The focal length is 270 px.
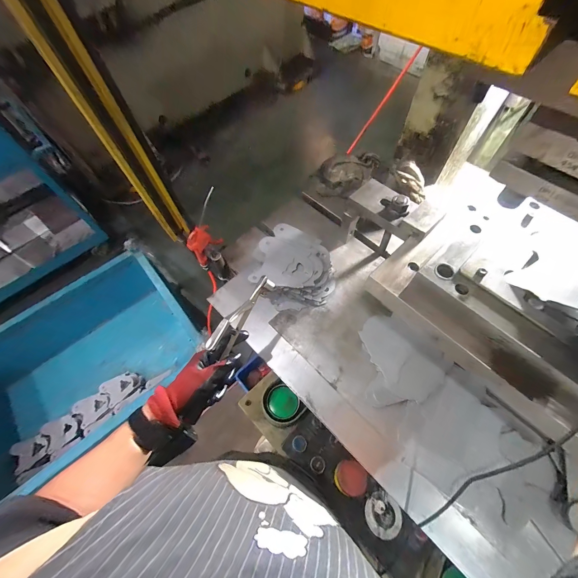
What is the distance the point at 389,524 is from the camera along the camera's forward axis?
49.6cm

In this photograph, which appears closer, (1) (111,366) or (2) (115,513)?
(2) (115,513)

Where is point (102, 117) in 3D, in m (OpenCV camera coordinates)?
(-0.299, -0.276, 0.433)

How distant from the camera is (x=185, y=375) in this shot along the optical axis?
1.355 ft

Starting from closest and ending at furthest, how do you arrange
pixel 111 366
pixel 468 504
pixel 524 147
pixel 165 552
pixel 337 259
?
pixel 165 552 < pixel 524 147 < pixel 468 504 < pixel 337 259 < pixel 111 366

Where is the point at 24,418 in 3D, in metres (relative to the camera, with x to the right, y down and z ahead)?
(-1.322, 0.647, 1.344)

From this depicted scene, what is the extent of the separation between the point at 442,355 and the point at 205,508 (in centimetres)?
49.2

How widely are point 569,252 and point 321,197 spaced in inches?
21.61

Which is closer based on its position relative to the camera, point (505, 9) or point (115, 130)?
point (505, 9)

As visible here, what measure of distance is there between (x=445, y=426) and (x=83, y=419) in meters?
1.475

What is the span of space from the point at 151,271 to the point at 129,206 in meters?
0.938

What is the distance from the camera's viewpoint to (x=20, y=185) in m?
1.712

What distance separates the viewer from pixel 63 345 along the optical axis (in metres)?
1.458

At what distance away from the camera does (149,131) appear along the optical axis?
2245mm

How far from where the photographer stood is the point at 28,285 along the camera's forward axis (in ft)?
5.552

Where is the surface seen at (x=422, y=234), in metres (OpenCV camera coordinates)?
(0.256, -0.104, 0.516)

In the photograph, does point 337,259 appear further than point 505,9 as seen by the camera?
Yes

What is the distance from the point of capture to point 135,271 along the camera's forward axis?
1446 millimetres

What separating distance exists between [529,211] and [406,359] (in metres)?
0.340

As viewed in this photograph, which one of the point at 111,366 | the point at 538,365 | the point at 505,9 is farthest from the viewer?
the point at 111,366

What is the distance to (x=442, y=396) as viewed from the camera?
513mm

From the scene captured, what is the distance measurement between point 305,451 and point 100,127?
2.310ft

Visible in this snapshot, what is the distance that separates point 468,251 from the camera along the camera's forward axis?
442mm
